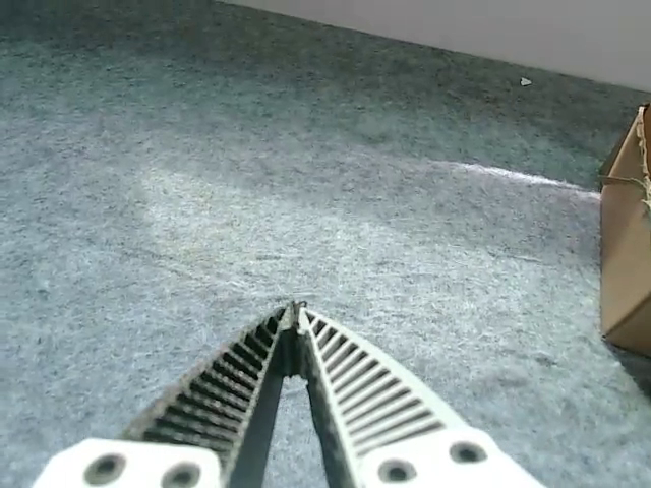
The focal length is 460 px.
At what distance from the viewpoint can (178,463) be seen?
7.2cm

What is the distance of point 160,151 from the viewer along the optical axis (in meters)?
0.294

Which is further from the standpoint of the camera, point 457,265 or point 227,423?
point 457,265

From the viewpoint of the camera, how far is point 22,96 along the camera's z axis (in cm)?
31.9

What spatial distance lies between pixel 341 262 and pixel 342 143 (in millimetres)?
104

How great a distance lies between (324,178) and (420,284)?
0.309ft

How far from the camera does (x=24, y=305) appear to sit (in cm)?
21.7

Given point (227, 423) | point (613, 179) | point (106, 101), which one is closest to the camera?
point (227, 423)

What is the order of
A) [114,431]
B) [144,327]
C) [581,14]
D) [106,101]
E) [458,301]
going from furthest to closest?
1. [581,14]
2. [106,101]
3. [458,301]
4. [144,327]
5. [114,431]

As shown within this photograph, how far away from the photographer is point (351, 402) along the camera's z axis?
3.70 inches

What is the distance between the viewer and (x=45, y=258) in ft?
0.768

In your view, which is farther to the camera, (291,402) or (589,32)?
(589,32)

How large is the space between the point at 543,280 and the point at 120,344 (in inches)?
8.57

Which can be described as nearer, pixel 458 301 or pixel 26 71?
pixel 458 301

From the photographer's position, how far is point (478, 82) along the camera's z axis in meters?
0.384

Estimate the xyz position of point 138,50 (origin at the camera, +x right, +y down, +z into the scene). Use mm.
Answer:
(-150, -156, 370)

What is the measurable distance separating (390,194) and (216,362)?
203 millimetres

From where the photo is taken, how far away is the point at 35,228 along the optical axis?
0.807 ft

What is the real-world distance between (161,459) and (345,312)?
0.521 feet

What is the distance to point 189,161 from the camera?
291 millimetres

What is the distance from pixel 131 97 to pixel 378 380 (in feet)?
1.005

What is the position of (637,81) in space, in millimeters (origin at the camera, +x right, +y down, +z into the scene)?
(270, -141, 397)

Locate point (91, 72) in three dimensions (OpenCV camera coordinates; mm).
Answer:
(-175, -128, 344)
